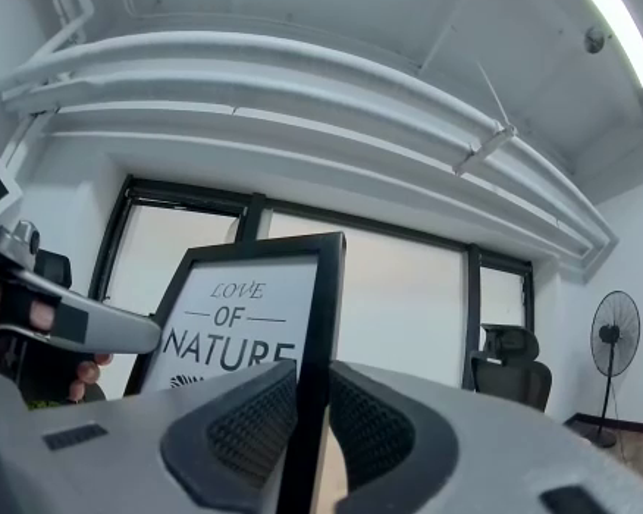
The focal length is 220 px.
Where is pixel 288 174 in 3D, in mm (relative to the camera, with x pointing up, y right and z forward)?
(433, -171, 1099)

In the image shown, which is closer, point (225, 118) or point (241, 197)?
point (225, 118)

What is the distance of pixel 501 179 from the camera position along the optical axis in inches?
43.40

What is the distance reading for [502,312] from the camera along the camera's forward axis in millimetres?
1598

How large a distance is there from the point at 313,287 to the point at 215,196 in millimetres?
1370

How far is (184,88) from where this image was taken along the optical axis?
749 millimetres

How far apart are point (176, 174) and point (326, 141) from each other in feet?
2.994

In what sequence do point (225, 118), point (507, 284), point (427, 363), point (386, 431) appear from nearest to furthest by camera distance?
point (386, 431), point (225, 118), point (427, 363), point (507, 284)

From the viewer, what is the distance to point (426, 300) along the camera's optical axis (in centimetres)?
149.2

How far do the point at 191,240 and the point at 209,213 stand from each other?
197mm

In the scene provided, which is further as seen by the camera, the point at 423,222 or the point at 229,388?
the point at 423,222

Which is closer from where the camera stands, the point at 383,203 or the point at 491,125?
the point at 491,125

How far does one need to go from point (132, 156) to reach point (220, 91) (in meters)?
0.696

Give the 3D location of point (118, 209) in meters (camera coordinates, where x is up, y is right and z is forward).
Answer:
(0.304, -1.297, 1.087)

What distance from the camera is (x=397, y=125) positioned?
0.914 meters

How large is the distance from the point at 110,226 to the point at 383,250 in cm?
181.9

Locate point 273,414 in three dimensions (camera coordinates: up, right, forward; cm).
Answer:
(-6.9, -2.0, 8.4)

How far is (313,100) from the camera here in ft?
2.734

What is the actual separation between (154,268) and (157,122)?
34.18 inches

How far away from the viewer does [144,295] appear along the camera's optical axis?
1104 millimetres

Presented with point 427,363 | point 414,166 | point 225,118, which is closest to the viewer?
point 225,118

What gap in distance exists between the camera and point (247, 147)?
1.089m

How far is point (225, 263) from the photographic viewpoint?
0.157m
